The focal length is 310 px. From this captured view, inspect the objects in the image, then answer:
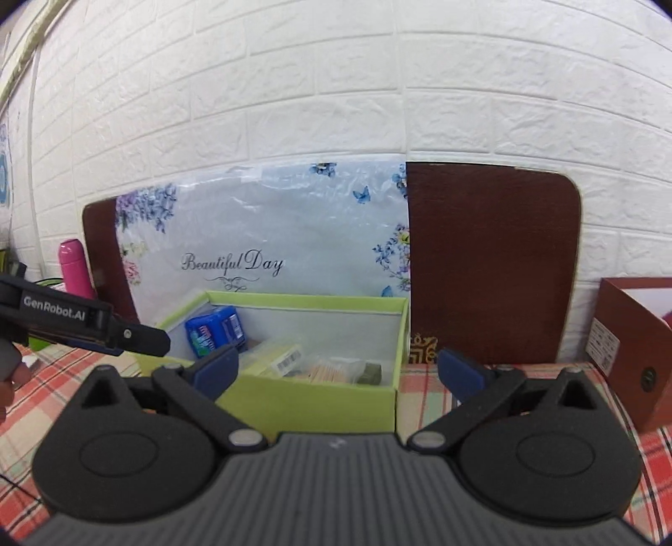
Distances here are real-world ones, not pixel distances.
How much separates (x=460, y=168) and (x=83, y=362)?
24.54 inches

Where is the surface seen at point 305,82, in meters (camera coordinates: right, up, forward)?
(-0.038, 0.234, 0.334)

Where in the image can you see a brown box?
(629, 349)

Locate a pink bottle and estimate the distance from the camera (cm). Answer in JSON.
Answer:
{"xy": [74, 268], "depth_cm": 45.5}

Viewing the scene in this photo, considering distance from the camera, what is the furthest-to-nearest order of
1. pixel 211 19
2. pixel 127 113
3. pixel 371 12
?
pixel 127 113, pixel 211 19, pixel 371 12

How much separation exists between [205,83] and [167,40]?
141 mm

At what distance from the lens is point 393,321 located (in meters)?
0.35

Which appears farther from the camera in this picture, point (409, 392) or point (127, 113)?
point (127, 113)

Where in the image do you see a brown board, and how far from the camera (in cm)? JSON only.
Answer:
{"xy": [495, 261], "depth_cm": 32.0}

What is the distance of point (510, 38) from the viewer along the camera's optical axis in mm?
252

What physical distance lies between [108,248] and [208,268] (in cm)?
26.3

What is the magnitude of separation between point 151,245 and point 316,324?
29.7 cm

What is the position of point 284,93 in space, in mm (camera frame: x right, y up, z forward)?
(-66, 225, 345)

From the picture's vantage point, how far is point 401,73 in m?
0.30

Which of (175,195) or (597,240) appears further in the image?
(175,195)

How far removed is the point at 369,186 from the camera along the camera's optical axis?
33.3 cm

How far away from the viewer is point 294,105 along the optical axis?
348mm

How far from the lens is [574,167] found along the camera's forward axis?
0.28 metres

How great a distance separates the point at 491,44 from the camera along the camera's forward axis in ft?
0.86

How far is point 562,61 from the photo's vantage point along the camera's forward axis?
23.9 cm
